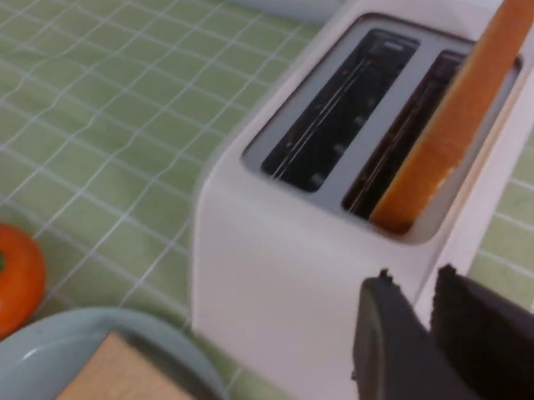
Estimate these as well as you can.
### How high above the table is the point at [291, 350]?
8.4 cm

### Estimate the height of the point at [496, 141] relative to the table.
16.6 cm

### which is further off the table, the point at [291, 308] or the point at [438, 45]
the point at [438, 45]

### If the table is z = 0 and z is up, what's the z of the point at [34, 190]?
0.0 cm

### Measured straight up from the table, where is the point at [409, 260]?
16.3 cm

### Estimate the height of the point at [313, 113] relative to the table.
15.7 cm

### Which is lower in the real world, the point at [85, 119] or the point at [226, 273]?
the point at [85, 119]

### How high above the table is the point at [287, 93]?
16.2 cm

